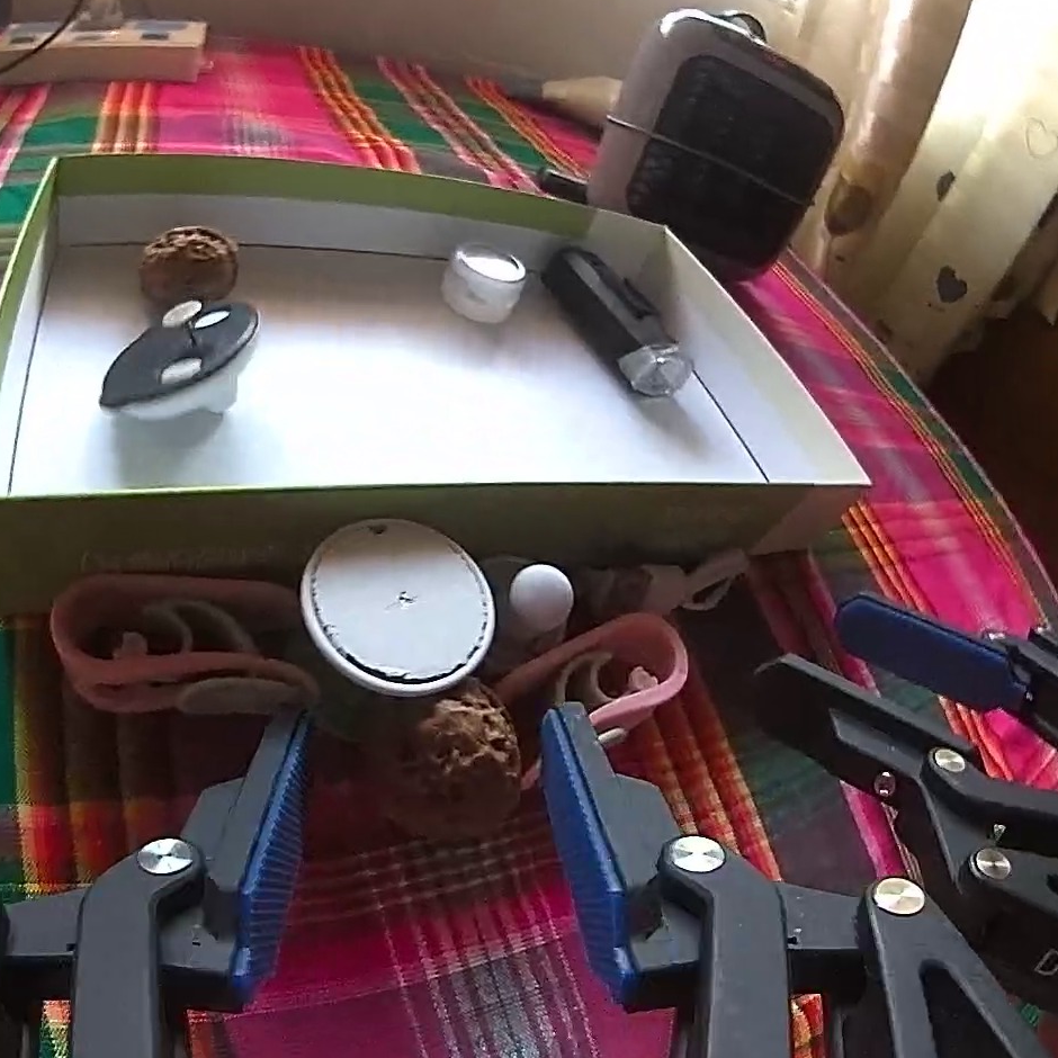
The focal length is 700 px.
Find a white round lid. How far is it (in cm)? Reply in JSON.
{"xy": [399, 606], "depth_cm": 11.7}
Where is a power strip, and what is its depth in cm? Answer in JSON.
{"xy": [148, 46], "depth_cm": 29.6}
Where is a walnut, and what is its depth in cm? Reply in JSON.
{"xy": [186, 260], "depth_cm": 17.3}
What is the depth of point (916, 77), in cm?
33.7
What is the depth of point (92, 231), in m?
0.194
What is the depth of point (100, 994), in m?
0.053
